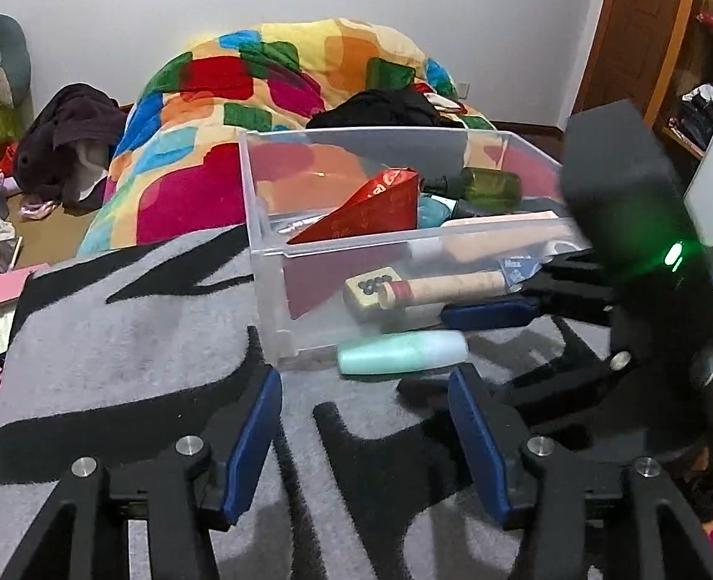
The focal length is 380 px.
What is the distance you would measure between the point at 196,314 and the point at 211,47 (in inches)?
29.87

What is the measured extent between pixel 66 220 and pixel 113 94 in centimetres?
102.8

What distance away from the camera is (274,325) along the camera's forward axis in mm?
179

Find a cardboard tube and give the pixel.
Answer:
[447, 286]

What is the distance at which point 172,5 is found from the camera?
43.01 inches

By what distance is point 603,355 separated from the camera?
21.8 cm

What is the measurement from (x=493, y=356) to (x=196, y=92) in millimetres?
733

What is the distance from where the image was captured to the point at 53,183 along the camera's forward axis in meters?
0.666

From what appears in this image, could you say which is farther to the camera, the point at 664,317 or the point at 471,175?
the point at 471,175

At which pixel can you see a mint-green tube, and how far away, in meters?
(402,352), 0.197 meters

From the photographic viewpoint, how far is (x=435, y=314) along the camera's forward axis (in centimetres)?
21.1

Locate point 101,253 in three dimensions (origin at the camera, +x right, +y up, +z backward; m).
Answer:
(-0.216, 0.029, -0.266)

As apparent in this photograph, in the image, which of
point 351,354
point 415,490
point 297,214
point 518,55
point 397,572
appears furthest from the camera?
point 518,55

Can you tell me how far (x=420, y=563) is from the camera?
0.410 feet

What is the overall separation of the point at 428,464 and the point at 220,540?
10.0 centimetres

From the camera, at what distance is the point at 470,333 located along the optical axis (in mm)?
227

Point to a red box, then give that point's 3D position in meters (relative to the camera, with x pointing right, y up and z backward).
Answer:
[373,209], at (0.010, 0.050, -0.233)

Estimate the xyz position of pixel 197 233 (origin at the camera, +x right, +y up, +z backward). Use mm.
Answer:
(-130, 45, -287)

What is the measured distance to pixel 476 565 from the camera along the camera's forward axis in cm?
12.3

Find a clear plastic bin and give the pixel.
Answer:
(268, 187)

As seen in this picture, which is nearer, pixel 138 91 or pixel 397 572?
pixel 397 572

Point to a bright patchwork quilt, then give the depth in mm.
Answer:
(268, 82), 702 mm
